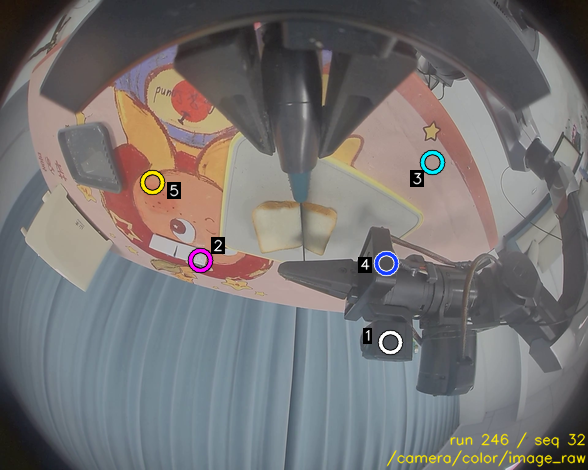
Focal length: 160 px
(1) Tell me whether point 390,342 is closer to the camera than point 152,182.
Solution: yep
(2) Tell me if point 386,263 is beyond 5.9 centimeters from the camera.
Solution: yep
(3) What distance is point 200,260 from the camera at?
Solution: About 26.8 centimeters from the camera.
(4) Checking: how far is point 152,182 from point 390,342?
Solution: I get 31.2 centimeters.
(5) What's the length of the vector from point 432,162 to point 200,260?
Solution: Close to 37.2 centimeters.
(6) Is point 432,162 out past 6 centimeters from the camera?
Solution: yep
